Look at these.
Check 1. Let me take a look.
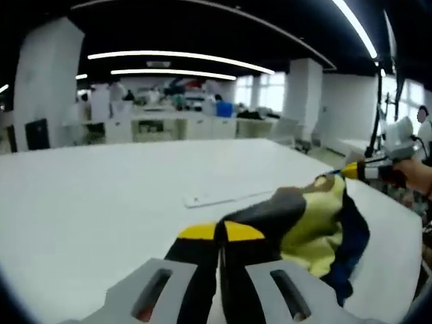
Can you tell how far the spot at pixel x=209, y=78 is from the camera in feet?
18.5
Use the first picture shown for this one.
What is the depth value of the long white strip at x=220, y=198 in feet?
1.4
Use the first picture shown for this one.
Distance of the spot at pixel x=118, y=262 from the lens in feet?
0.6
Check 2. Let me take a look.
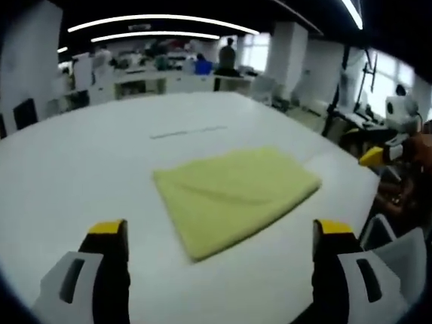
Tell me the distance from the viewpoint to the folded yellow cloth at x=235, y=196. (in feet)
1.1
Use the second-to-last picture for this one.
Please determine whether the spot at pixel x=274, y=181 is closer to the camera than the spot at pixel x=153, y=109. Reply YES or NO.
YES
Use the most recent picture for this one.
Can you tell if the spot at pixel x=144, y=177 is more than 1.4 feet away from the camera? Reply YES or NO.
NO
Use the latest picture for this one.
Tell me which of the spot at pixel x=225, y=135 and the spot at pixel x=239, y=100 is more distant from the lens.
spot at pixel x=239, y=100
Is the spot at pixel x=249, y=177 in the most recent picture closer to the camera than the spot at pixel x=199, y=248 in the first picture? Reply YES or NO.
NO
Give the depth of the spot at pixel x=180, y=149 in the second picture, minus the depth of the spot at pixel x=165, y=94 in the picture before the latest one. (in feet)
-16.1
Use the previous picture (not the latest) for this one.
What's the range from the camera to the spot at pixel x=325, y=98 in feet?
12.4
